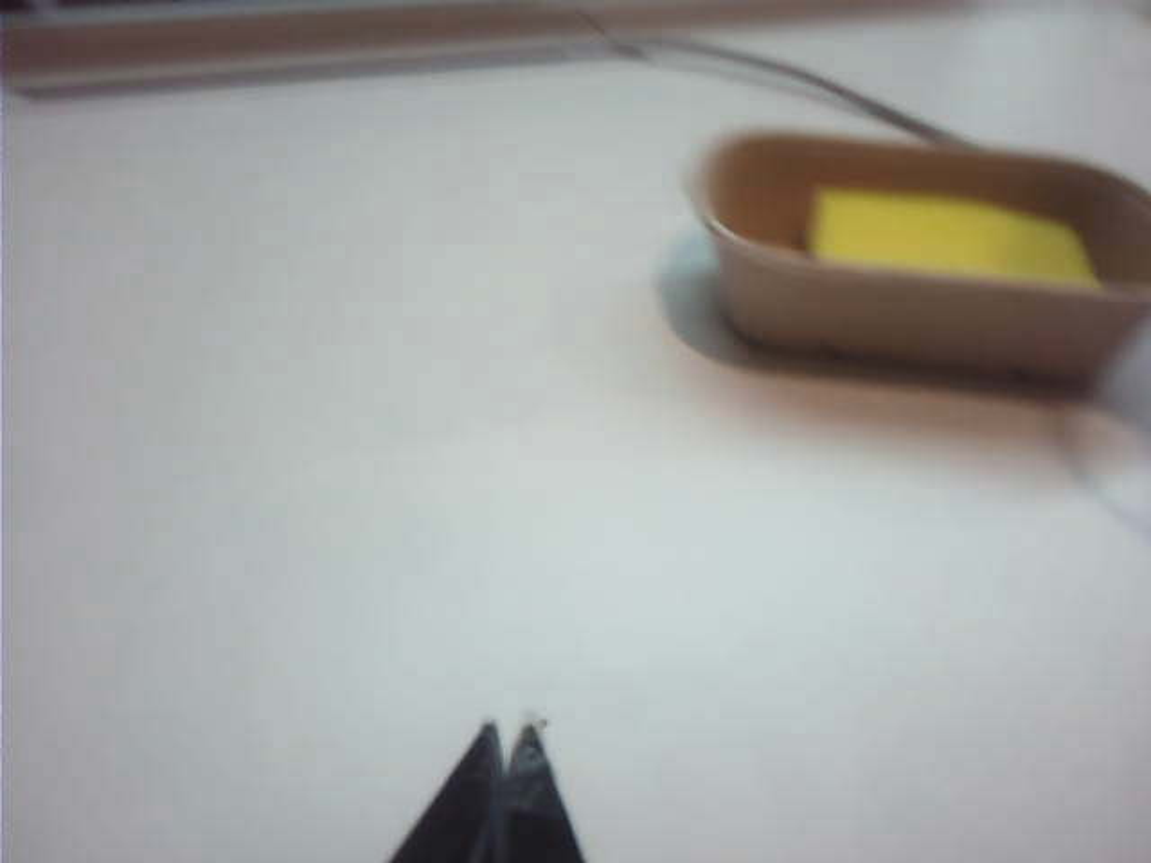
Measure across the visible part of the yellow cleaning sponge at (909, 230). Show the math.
Actual size ≈ 10.8 cm
Endpoints: (812, 219), (1085, 251)
Size in the image = √((1085 - 812)² + (251 - 219)²) = 275 px
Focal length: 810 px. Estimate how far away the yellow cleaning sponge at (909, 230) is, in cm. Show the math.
Distance = focal length · actual size / size in the image = 810 · 10.8 / 275 = 31.8 cm
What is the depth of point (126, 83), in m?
0.493
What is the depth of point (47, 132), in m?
0.443
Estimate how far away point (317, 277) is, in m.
0.351
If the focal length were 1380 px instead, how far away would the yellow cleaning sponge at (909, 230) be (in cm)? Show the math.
Distance = focal length · actual size / size in the image = 1380 · 10.8 / 275 = 54.2 cm
